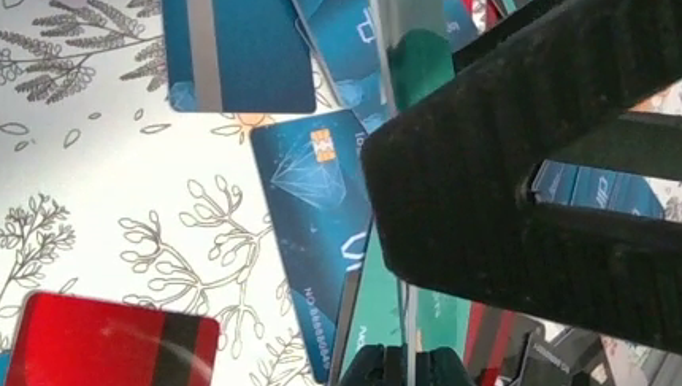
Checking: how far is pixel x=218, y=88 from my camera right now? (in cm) That's 21.8 centimetres.
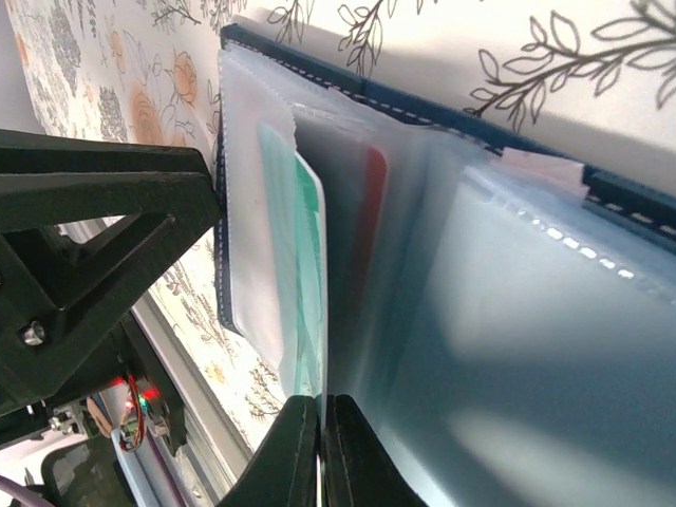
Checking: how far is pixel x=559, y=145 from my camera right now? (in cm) That's 6.5 centimetres.
